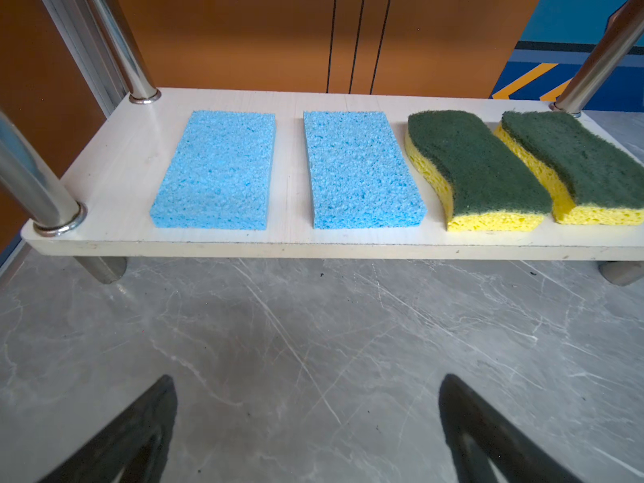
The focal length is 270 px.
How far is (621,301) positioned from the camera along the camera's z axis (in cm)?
25.2

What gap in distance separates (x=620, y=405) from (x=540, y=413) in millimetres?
60

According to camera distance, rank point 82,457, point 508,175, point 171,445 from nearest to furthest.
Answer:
point 82,457 < point 171,445 < point 508,175

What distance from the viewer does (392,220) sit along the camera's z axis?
187mm

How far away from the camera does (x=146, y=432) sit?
0.245ft

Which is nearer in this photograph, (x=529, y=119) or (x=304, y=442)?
(x=304, y=442)

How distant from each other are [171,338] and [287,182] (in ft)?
0.467

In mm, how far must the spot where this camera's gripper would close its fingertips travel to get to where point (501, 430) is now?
56

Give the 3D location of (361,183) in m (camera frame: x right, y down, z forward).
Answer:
(0.028, -0.039, 0.195)

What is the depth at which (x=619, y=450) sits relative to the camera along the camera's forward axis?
0.187 metres

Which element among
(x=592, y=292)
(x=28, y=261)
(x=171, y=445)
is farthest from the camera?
(x=592, y=292)

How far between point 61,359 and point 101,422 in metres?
0.057

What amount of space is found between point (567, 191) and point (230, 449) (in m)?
0.282

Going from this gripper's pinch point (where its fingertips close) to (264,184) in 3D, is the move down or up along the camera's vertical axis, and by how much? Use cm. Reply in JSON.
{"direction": "up", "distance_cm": 8.7}

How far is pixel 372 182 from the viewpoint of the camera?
19.6cm

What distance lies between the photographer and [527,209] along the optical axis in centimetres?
18.4

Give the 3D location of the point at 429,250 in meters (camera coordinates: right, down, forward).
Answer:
(0.074, 0.006, 0.192)

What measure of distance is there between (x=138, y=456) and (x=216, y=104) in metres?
0.281

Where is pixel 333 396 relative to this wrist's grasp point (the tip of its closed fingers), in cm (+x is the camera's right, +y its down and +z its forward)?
(1.3, 5.0, 9.4)

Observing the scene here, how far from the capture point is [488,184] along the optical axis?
18.8 cm

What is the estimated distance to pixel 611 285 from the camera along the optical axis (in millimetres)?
261

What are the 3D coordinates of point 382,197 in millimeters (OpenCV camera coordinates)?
(41, -28, 187)

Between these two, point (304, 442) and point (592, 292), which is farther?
point (592, 292)

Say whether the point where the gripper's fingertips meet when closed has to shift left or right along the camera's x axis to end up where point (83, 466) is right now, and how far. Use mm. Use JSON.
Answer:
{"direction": "left", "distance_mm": 47}

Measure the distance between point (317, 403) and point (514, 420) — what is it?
0.133 m

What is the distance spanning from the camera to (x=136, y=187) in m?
0.197

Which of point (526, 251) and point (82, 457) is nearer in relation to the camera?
point (82, 457)
